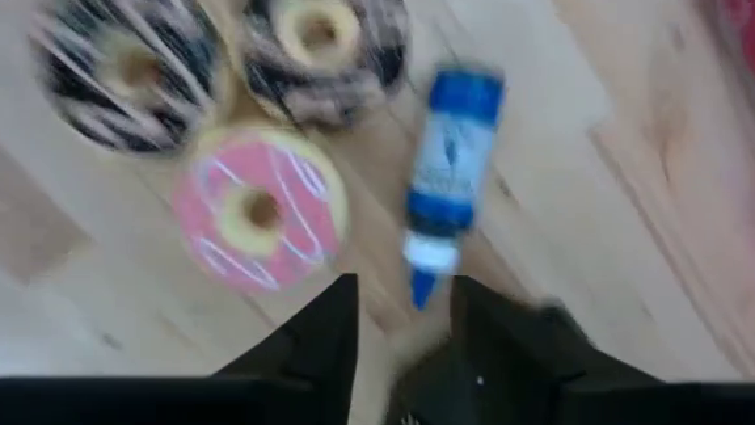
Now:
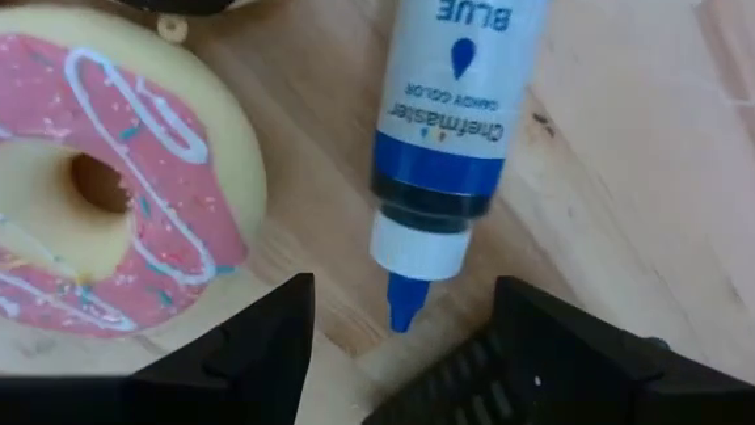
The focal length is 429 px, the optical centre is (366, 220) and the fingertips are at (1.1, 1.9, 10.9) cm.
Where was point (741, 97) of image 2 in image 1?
[625, 182]
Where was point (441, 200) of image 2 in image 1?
[440, 223]
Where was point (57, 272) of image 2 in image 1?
[245, 251]
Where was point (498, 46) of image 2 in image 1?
[467, 145]
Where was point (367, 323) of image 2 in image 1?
[396, 310]
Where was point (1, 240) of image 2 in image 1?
[223, 233]
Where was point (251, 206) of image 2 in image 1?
[342, 222]
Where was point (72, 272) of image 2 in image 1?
[252, 251]
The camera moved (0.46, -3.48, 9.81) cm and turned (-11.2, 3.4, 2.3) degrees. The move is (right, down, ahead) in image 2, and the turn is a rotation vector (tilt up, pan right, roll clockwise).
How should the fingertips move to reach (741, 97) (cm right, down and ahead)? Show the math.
In image 1: (625, 182)
Lens distortion: small
With the camera's turn undone = (625, 182) rotated by (11.2, -3.4, -2.3) degrees = (597, 88)
Parallax in x = 597 - 741 = -144 px
Pixels from centre = 597 - 366 = 231 px
Depth = (focal length * move right - pixels from centre * move ahead) / parallax = (429 * 0.46 - 231 * 9.81) / (-144) = (197.34 - 2266.11) / (-144) = -2068.77 / (-144) = 14.4 cm
Right of the camera = (x - centre x) * depth / focal length = (741 - 366) * 14.4 / 429 = 12.6 cm
Down from the camera = (y - centre y) * depth / focal length = (97 - 220) * 14.4 / 429 = -4.1 cm
From the fingertips = (right, down, depth) - fingertips = (12.6, -4.1, 14.4) - (1.1, 1.9, 10.9) = (11.5, -6.0, 3.5) cm
Between the fingers? no
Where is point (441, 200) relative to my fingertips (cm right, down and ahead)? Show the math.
In image 1: (440, 223)
Lens distortion: small
With the camera's turn undone = (440, 223) rotated by (11.2, -3.4, -2.3) degrees = (413, 136)
Parallax in y = 136 - 200 = -64 px
Pixels from centre = 136 - 220 = -84 px
Depth = (focal length * move down - pixels from centre * move ahead) / parallax = (429 * (-3.48) - (-84) * 9.81) / (-64) = (-1492.92 - (-824.04)) / (-64) = -668.88 / (-64) = 10.5 cm
Right of the camera = (x - centre x) * depth / focal length = (441 - 366) * 10.5 / 429 = 1.8 cm
Down from the camera = (y - centre y) * depth / focal length = (200 - 220) * 10.5 / 429 = -0.5 cm
From the fingertips = (right, down, depth) - fingertips = (1.8, -0.5, 10.5) - (1.1, 1.9, 10.9) = (0.7, -2.4, -0.4) cm
Between the fingers? no
